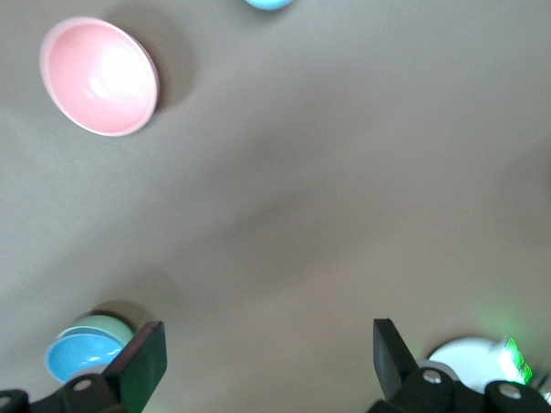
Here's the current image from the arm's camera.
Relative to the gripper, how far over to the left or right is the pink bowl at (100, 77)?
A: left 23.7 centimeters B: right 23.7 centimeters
A
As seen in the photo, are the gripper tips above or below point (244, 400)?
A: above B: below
A
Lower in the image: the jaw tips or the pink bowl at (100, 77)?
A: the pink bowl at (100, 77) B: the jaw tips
B
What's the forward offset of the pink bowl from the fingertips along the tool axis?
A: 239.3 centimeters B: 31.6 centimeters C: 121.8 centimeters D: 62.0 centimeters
B
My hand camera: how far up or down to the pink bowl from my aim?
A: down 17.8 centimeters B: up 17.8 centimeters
B
